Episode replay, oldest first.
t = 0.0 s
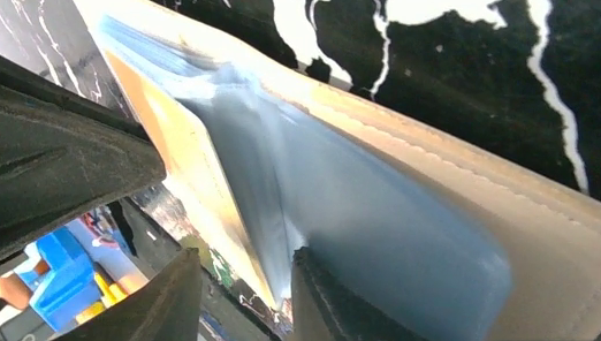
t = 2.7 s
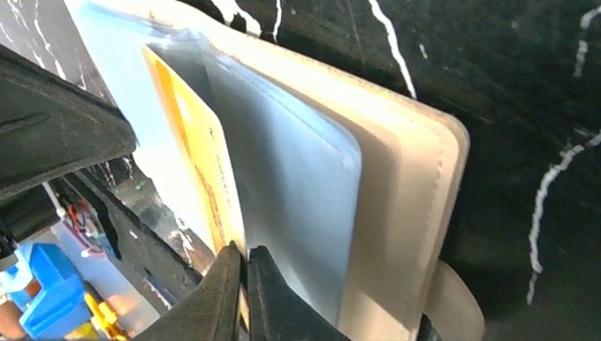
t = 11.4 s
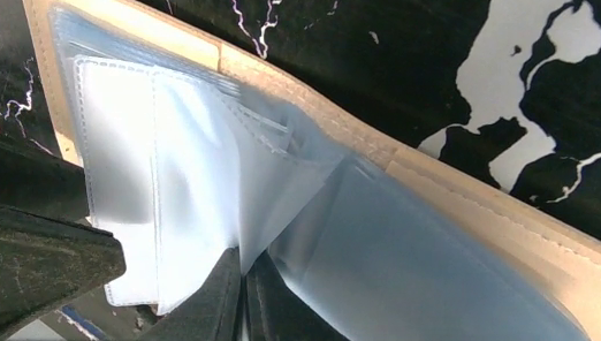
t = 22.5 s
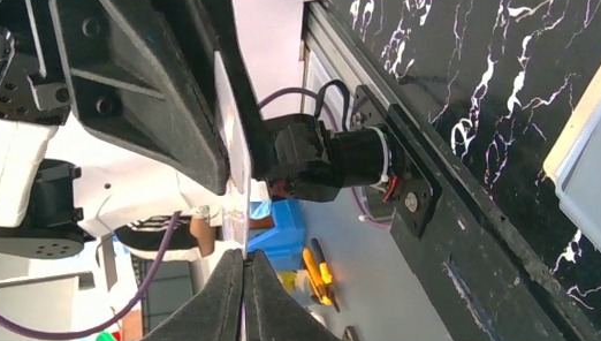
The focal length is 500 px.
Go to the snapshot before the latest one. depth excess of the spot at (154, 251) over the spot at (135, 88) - 31 millimeters
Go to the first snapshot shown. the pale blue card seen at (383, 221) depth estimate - 108 millimeters
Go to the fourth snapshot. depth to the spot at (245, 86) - 155 millimeters
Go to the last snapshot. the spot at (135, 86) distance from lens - 165 millimeters
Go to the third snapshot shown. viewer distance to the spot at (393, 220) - 106 millimeters
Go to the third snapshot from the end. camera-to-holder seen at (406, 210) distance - 108 millimeters
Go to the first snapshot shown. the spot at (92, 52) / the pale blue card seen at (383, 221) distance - 148 millimeters
